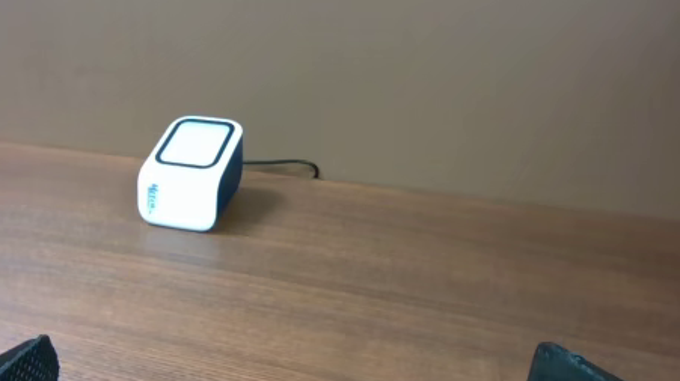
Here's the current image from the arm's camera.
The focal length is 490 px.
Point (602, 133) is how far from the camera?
57.4 cm
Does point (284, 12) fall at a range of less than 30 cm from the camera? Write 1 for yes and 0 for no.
0
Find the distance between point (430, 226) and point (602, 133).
22.2 cm
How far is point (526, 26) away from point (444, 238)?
24.3 cm
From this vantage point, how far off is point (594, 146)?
58.2 cm
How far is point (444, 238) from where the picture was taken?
52.5 cm
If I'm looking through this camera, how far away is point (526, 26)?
53.7 cm
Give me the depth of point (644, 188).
59.4 cm
